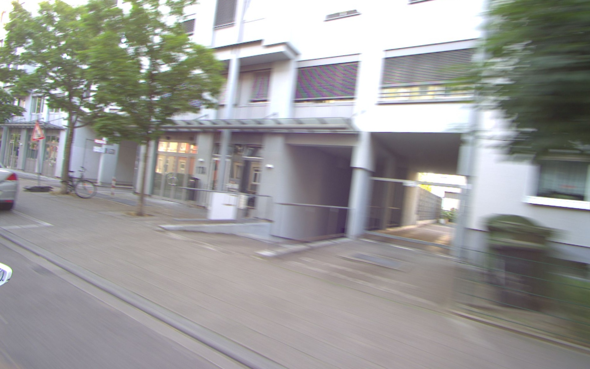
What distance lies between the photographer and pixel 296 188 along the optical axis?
42.3ft

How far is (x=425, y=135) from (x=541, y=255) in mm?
5838

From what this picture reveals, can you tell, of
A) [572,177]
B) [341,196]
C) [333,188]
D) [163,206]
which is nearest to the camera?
[572,177]

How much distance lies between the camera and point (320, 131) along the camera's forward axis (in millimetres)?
10666

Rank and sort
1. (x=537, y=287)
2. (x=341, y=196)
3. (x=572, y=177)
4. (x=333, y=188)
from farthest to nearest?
(x=341, y=196)
(x=333, y=188)
(x=572, y=177)
(x=537, y=287)

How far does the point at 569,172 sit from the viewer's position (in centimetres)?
776

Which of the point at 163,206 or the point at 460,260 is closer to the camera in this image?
the point at 460,260

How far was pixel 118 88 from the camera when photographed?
739cm

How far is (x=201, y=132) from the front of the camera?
13965mm

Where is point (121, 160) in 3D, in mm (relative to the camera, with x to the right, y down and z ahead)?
(-13816, -2418, 23933)

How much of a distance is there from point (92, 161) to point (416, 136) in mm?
22482

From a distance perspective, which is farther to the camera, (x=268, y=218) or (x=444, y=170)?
(x=444, y=170)

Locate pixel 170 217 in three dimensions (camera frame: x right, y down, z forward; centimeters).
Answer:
(-417, 77, 1003)

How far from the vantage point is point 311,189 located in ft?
46.2

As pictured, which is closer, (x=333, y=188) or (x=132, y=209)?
(x=132, y=209)

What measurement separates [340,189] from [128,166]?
17792mm

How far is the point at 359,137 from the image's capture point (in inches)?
402

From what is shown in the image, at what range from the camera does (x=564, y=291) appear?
4.22 meters

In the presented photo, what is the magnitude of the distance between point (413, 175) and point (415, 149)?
6235 mm

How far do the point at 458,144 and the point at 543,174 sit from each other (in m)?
2.63

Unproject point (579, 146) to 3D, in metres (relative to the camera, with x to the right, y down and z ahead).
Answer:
(2.92, -0.46, 3.13)

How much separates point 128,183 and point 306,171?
1797 centimetres

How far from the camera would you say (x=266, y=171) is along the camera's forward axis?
12.0 m
